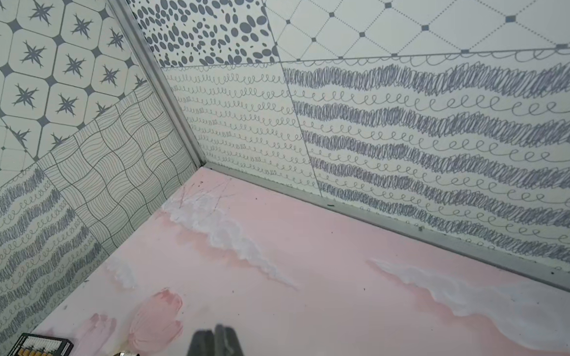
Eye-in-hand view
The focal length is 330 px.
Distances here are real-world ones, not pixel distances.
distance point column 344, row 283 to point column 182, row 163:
0.552 metres
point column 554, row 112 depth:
0.374 metres
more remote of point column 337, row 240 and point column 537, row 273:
point column 337, row 240
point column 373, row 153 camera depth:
0.536 metres
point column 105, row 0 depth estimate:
0.640 metres
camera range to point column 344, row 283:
0.527 metres
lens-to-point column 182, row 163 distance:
0.891 metres
